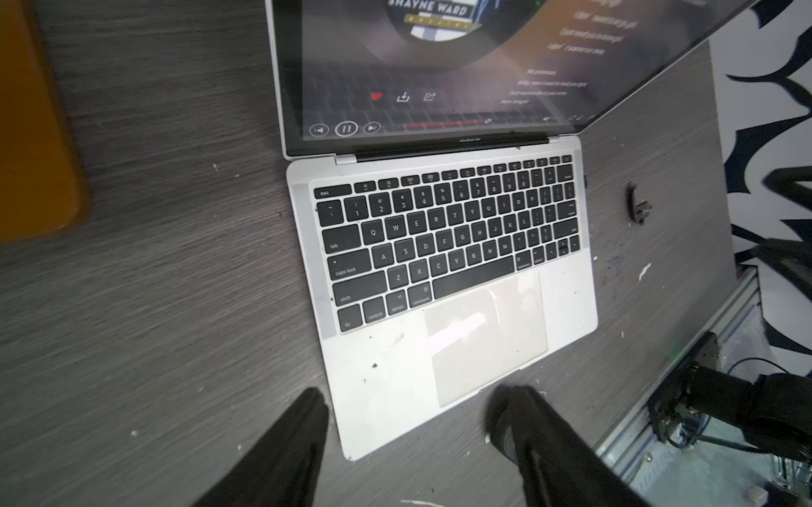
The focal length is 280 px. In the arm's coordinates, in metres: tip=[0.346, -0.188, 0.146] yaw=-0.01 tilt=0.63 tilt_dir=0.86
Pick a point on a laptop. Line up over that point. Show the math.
Laptop: at (438, 101)
Where the gripper would land: (340, 317)
Gap right in the image ≈ 0.051 m
Gap up in the image ≈ 0.136 m
Image right, in the arm's axes = (cos(yaw), sin(yaw)) = (cos(-0.01), sin(-0.01)) = (1.000, -0.010)
Image up, in the arm's axes = (-sin(yaw), cos(yaw)) = (0.010, 1.000)
Move = gap right × image right + gap up × image up = 0.051 × (1.000, -0.010) + 0.136 × (0.010, 1.000) = (0.052, 0.135) m
Target = tip + move = (0.346, -0.188) + (0.052, 0.135) = (0.398, -0.053) m
Distance to move = √(0.052² + 0.135²) = 0.145 m
Lined up already (within 0.02 m)? 0.145 ≥ 0.02, so no
